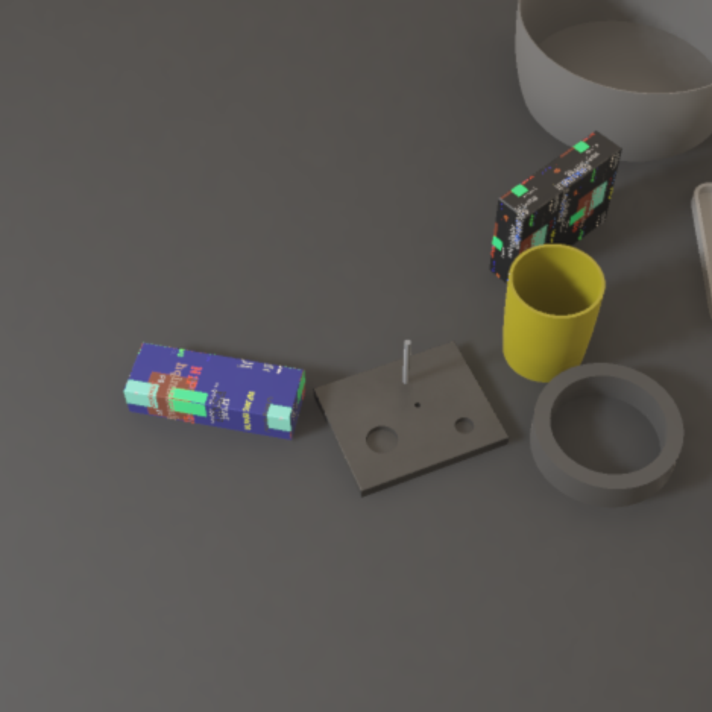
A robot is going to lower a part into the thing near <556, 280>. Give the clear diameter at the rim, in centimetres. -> 5.8 cm
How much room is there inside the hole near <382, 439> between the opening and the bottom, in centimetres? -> 0.5 cm
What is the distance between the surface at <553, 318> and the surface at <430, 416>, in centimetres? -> 10.6 cm
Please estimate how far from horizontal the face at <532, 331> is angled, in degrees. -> 89°
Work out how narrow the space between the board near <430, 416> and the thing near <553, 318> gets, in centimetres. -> 2.9 cm
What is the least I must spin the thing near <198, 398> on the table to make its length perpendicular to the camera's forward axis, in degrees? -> 12°
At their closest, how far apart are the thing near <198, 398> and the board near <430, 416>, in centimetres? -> 0.6 cm
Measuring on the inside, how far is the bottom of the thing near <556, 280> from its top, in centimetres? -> 7.3 cm
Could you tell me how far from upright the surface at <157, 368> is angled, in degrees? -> 90°
